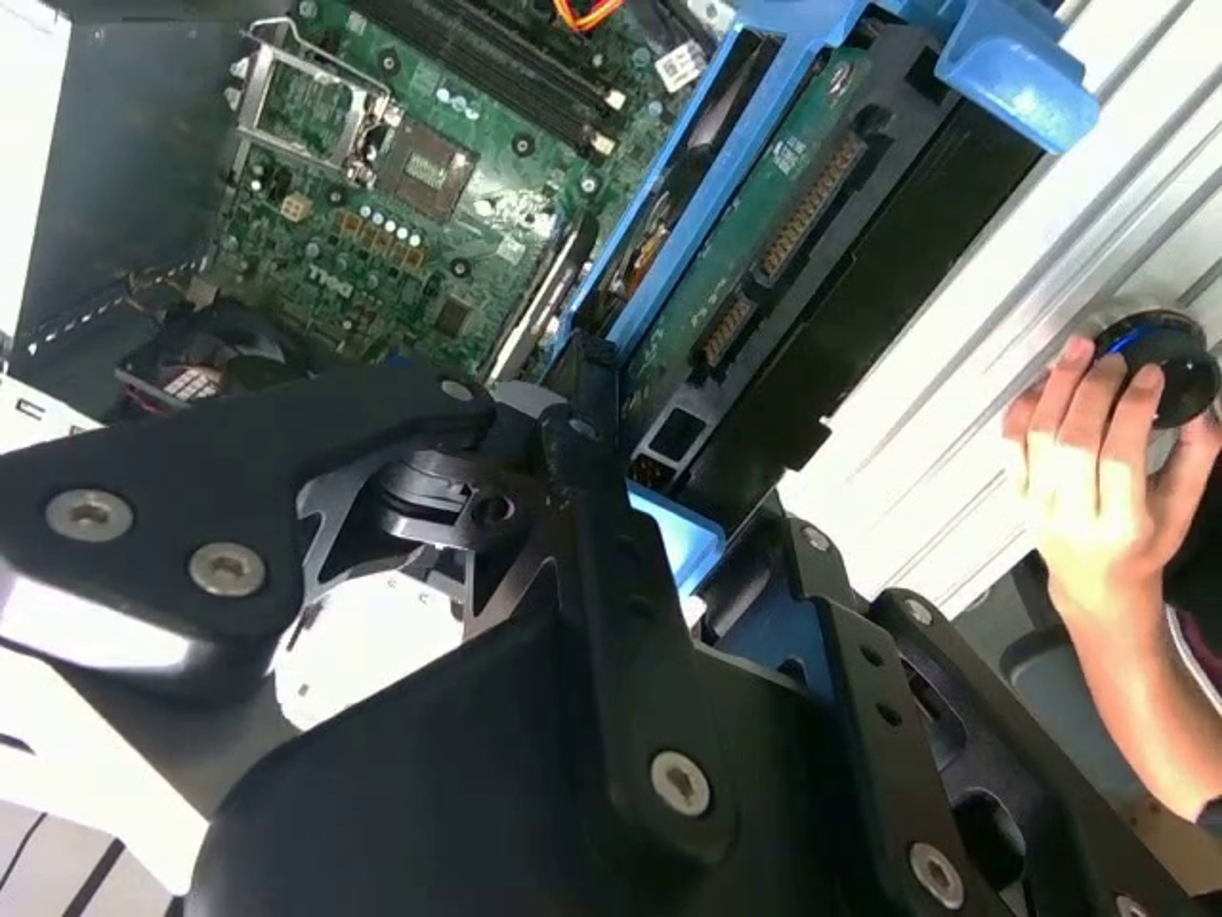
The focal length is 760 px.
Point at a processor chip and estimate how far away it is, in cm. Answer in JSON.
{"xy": [426, 170], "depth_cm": 39.2}
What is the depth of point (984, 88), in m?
0.096
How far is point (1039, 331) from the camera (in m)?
0.434
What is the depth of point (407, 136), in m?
0.384
